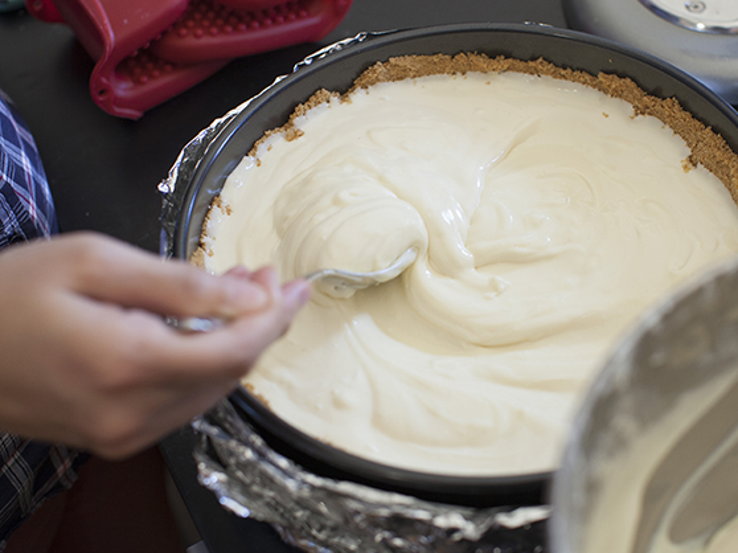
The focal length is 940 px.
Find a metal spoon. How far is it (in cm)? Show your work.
Pixel: (324, 285)
Opposite edges: (168, 324), (414, 258)
Apparent size = √((414 - 168)² + (324 - 258)²) = 255 px
Real size ≈ 9.5 cm
Distance from the camera = focal length × real size / apparent size = 940 × 9.5 / 255 = 35.0 cm
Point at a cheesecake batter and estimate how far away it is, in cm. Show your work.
Pixel: (484, 266)
Opposite edges: (250, 373), (722, 183)
Apparent size = √((722 - 250)² + (373 - 183)²) = 509 px
Real size ≈ 20.6 cm
Distance from the camera = focal length × real size / apparent size = 940 × 20.6 / 509 = 38.0 cm
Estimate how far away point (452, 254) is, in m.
0.374
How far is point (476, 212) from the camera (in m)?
0.395
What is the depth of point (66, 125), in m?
0.463
